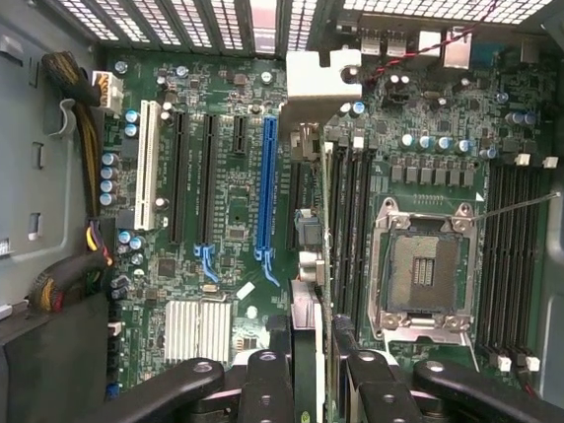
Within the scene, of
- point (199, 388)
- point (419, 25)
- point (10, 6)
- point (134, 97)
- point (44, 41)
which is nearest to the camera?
point (199, 388)

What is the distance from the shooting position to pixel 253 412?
3.13 inches

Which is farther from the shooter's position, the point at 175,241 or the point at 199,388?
the point at 175,241

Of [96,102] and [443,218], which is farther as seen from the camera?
[443,218]

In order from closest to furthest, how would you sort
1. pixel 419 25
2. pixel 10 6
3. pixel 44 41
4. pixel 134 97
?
pixel 10 6 → pixel 44 41 → pixel 419 25 → pixel 134 97

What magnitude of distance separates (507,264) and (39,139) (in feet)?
1.026

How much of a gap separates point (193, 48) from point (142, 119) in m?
0.059

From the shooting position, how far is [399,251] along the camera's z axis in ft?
0.898

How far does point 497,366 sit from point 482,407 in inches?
8.70

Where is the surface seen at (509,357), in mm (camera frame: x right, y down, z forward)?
(162, 104, 271)

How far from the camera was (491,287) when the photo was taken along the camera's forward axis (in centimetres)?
27.8

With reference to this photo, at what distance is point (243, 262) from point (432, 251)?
135 mm

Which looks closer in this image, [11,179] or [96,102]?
[11,179]

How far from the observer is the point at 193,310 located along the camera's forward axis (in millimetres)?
266

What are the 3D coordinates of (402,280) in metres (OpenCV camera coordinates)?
(0.086, 0.049, 0.275)

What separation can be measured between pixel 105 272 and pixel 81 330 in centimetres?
3.8

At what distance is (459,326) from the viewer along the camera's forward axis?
27.5 cm

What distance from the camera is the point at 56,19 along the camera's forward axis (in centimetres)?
21.6

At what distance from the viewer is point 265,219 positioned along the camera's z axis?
0.870 feet

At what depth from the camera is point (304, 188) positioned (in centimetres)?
27.1

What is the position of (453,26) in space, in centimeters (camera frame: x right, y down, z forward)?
(10.9, -11.8, 24.1)

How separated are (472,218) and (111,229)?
25.0 cm

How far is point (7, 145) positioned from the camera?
18.9 cm
